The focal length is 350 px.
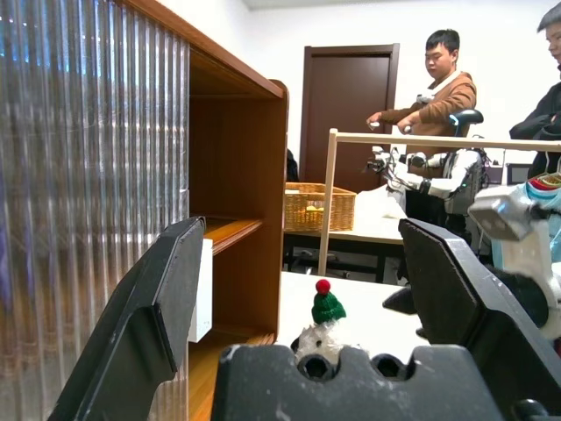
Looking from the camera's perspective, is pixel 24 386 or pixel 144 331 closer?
pixel 144 331

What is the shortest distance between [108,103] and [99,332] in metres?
0.175

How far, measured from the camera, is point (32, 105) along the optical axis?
6.15 inches

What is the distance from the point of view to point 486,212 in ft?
1.008

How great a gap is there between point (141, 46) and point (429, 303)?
0.225 m

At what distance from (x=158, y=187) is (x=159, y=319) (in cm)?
18.6

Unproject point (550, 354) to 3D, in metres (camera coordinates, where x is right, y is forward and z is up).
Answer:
(0.050, 0.062, -0.027)

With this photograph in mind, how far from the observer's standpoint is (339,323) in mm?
349

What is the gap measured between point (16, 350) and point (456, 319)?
0.182 metres

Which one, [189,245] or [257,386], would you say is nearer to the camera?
[257,386]

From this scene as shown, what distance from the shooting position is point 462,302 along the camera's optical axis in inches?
2.96

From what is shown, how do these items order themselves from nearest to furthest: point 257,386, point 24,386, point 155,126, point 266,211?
1. point 257,386
2. point 24,386
3. point 155,126
4. point 266,211

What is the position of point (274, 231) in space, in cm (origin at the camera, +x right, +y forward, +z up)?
(-0.7, 48.1, -2.8)

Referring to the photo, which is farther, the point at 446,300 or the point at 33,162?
the point at 33,162

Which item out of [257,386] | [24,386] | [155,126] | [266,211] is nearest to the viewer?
[257,386]

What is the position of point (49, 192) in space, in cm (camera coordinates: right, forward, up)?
(-11.4, 16.6, 0.9)

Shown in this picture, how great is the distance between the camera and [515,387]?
66mm

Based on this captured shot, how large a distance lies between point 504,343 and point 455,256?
0.069ft

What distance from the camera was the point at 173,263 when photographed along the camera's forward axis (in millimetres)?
79

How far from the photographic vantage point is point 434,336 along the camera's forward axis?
0.283 feet

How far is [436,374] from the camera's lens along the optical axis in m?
0.059

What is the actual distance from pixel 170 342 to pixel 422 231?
0.073 metres

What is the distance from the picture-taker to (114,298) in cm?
7.1
